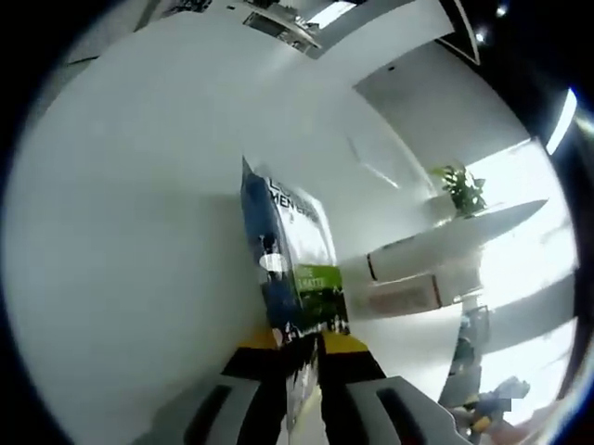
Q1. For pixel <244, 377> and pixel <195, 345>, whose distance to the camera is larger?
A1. pixel <195, 345>

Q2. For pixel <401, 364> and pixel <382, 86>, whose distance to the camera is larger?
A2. pixel <382, 86>

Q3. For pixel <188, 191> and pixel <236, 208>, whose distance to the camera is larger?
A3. pixel <236, 208>

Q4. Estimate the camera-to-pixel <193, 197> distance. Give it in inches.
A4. about 4.3 in

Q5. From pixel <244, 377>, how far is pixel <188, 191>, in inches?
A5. about 4.4 in

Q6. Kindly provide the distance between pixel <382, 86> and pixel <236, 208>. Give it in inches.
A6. about 126.2 in

